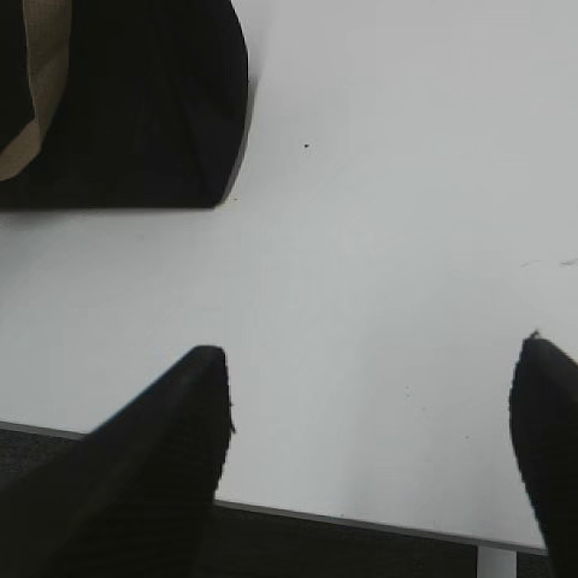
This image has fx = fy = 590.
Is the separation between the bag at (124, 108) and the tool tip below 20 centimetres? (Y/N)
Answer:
N
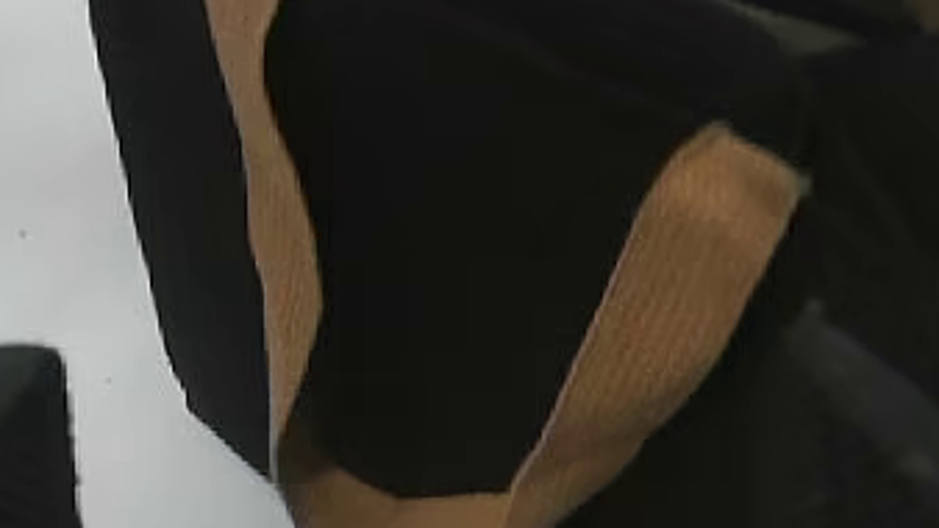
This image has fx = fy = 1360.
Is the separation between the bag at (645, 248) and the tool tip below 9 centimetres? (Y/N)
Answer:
N
